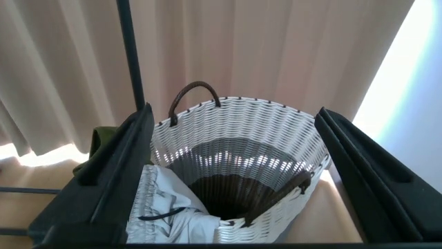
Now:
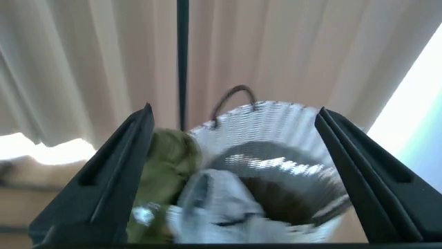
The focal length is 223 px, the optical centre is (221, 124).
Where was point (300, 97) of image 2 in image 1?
[278, 92]
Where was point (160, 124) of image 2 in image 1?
hidden
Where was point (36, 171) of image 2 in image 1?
[24, 177]
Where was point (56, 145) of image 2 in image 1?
[46, 153]
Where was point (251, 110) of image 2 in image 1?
[214, 106]
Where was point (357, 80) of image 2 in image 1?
[332, 71]
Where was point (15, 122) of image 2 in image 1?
[3, 132]
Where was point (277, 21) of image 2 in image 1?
[245, 16]
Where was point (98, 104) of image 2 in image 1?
[79, 110]
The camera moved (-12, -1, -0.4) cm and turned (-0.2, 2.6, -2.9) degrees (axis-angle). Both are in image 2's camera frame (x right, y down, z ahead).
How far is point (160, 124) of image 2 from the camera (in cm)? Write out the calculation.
In image 1: hidden, so can't triangulate
Depth by eye: about 90.5 cm
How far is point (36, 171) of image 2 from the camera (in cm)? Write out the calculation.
In image 1: (24, 177)
Lens distortion: too large to triangulate
Depth by eye: about 81.2 cm
